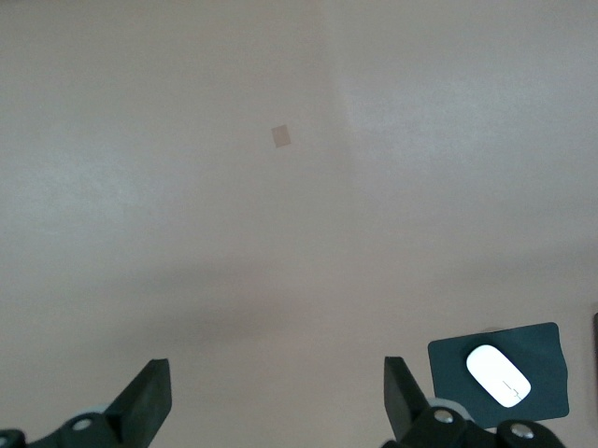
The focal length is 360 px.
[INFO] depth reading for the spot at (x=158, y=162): 55.2 cm
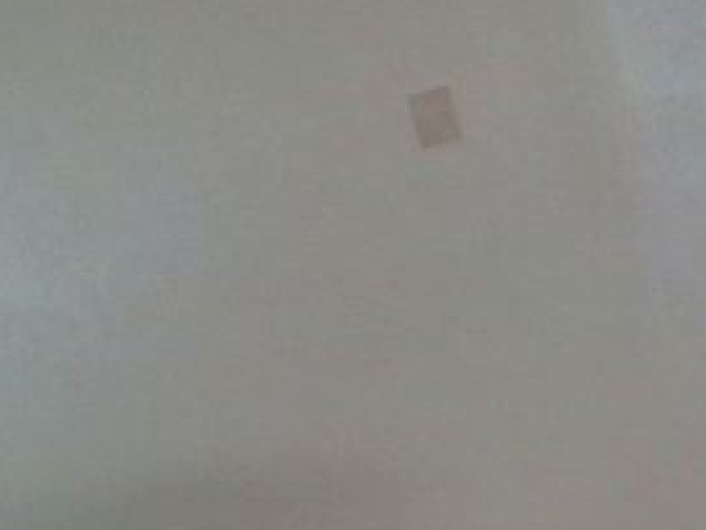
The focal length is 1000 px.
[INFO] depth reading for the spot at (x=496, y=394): 54.9 cm
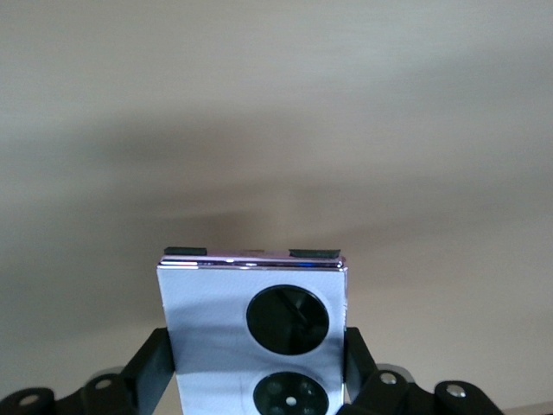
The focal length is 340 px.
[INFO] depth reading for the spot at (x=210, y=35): 20.3 cm
